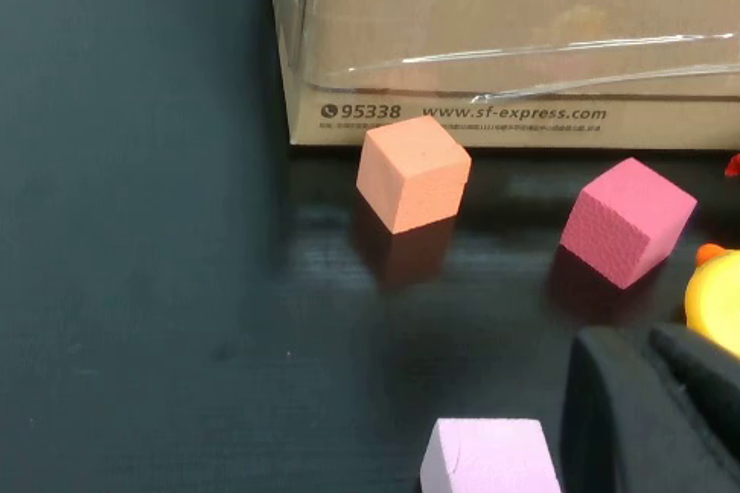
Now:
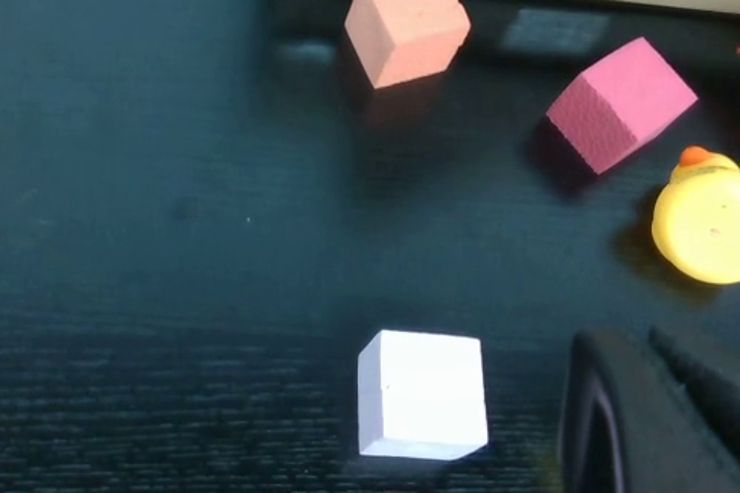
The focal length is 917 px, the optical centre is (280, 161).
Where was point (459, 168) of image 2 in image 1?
[486, 293]
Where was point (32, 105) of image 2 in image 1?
[71, 273]
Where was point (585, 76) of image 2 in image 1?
[587, 191]
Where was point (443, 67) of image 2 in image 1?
[454, 211]
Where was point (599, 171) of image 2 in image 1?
[623, 286]
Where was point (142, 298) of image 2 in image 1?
[190, 434]
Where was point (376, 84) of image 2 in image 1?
[394, 229]
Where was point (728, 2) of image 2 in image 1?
[704, 136]
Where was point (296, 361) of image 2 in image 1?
[355, 481]
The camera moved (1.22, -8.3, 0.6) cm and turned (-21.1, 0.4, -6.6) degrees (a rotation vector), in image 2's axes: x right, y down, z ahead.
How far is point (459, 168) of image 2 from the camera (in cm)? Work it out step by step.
In image 1: (486, 293)
Lens distortion: small
Without the rotation = (486, 293) rotated by (21.1, -0.4, 6.6) degrees = (484, -25)
Disparity in y = -25 - 168 = -193 px
Pixels from centre = -25 - 161 = -186 px
Depth = (focal length * move down - pixels from centre * move ahead) / disparity = (917 * (-8.3) - (-186) * 0.6) / (-193) = (-7611.1 - (-111.6)) / (-193) = -7499.5 / (-193) = 38.9 cm
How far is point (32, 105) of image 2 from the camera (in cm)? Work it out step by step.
In image 1: (71, 273)
Lens distortion: small
Without the rotation = (71, 273) rotated by (21.1, -0.4, 6.6) degrees = (66, -96)
Disparity in y = -96 - 105 = -201 px
Pixels from centre = -96 - 161 = -257 px
Depth = (focal length * move down - pixels from centre * move ahead) / disparity = (917 * (-8.3) - (-257) * 0.6) / (-201) = (-7611.1 - (-154.2)) / (-201) = -7456.9 / (-201) = 37.1 cm
